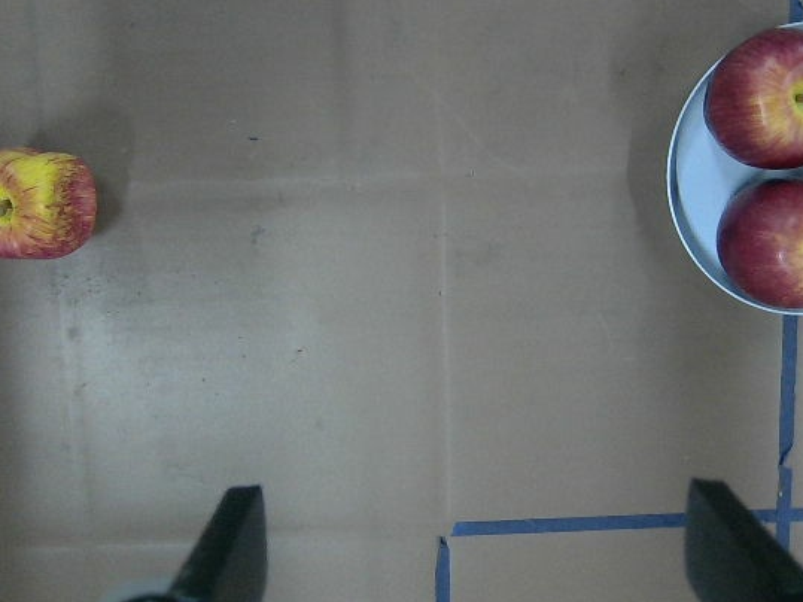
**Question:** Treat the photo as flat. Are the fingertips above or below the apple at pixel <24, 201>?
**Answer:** Below

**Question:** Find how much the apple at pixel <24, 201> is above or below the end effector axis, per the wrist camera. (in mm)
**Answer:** 63 mm up

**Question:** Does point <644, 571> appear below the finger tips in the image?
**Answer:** Yes

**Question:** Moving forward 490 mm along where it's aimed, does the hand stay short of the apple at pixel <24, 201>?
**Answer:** No

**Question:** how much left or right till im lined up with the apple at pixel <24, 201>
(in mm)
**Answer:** 231 mm left

